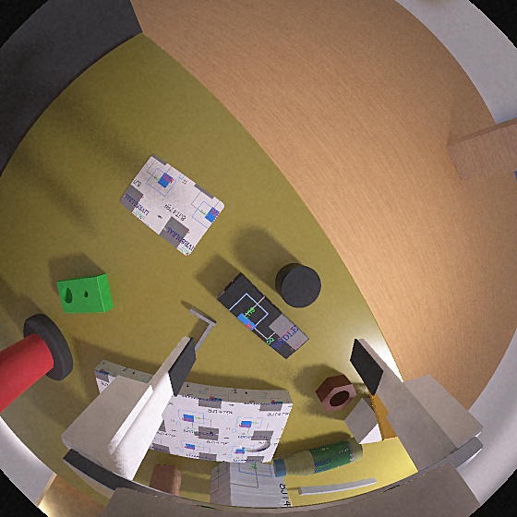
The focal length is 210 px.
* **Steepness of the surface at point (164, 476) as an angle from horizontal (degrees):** 90
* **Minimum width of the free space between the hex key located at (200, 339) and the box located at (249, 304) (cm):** 1.8
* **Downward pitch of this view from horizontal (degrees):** 82
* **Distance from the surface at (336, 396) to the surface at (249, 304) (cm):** 16.2
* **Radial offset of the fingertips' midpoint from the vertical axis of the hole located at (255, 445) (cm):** 16.6
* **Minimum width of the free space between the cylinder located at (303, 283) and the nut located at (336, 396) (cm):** 10.4
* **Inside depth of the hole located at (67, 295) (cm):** 0.8
